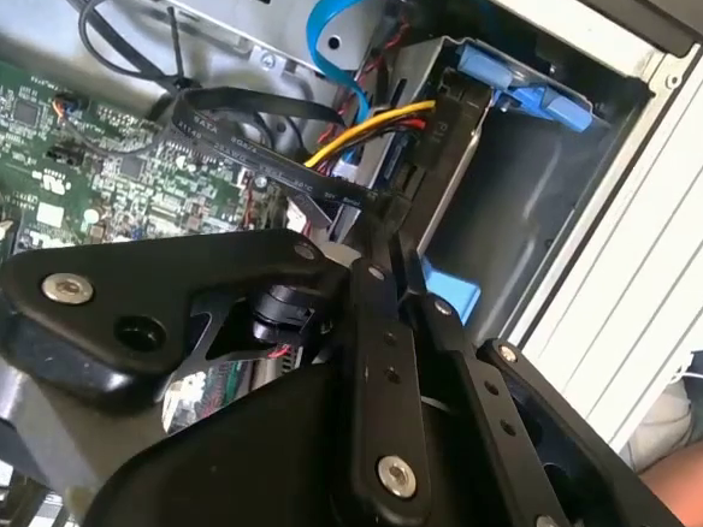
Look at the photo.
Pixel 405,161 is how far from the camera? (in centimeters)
16.4
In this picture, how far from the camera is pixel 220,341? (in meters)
0.101
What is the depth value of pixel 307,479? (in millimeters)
66
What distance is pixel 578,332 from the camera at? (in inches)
15.5
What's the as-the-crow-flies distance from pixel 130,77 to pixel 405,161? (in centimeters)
19.7
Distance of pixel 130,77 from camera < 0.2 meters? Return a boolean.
False
